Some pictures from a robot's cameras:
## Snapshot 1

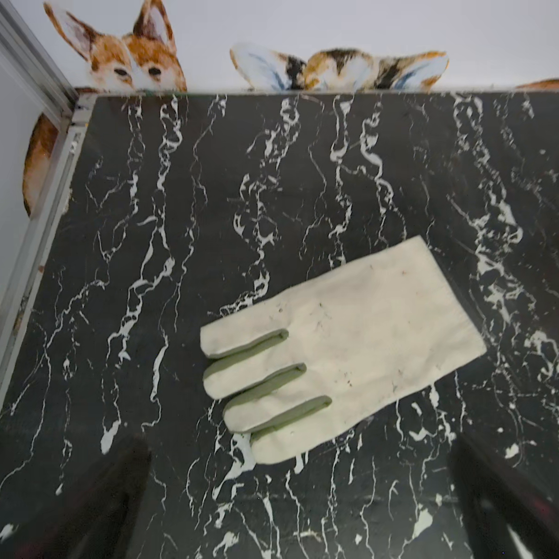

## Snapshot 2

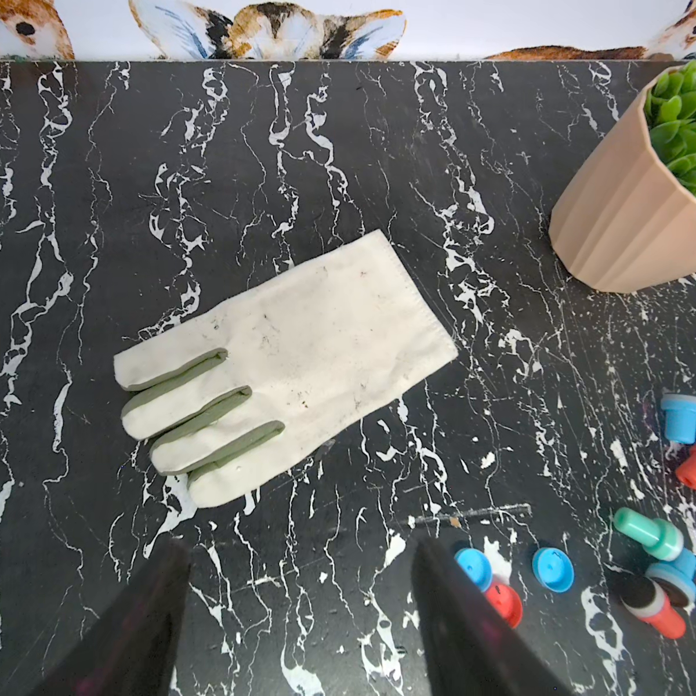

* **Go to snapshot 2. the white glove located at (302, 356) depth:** 314 millimeters
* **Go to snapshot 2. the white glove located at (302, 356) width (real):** 133 millimeters
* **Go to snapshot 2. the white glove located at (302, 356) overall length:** 247 millimeters
